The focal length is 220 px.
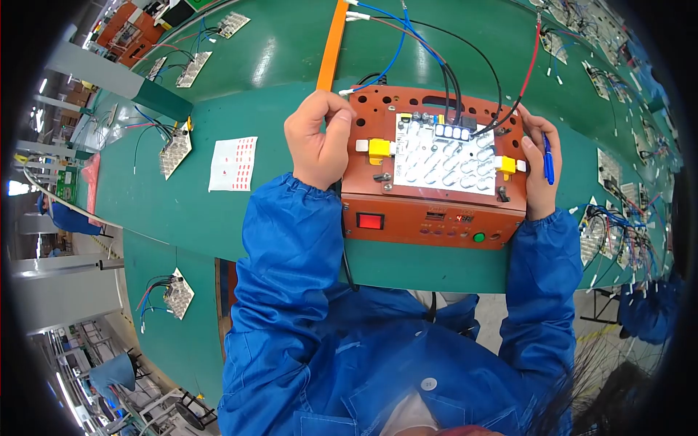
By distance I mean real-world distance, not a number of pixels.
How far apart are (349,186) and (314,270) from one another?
116 mm

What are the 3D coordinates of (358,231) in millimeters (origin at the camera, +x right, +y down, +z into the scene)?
(11, 13, 308)

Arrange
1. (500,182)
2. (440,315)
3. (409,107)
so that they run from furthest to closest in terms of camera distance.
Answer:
(440,315)
(409,107)
(500,182)

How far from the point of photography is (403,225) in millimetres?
287

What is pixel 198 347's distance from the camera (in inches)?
16.78

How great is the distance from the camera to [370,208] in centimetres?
27.3

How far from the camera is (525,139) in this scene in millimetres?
197

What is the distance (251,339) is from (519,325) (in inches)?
17.19

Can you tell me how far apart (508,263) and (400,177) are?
242 mm

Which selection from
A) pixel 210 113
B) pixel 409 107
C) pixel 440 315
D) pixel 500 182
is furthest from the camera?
pixel 440 315

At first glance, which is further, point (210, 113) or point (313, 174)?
point (210, 113)

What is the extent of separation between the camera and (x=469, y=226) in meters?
0.271

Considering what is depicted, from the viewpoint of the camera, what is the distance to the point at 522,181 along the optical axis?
23.2 cm

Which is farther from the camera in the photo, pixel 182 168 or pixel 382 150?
pixel 182 168

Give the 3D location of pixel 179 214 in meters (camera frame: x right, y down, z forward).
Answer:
(-0.390, -0.019, 0.401)

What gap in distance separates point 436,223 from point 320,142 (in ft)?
0.579

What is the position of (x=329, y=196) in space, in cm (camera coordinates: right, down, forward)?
(-2.5, -3.1, 26.9)

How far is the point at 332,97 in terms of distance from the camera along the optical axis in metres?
0.195

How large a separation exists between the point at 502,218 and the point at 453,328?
32.6cm

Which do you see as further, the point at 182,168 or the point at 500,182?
the point at 182,168

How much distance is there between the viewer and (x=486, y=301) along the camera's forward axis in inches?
40.33

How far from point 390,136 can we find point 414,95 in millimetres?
71

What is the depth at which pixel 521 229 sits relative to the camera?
261 mm
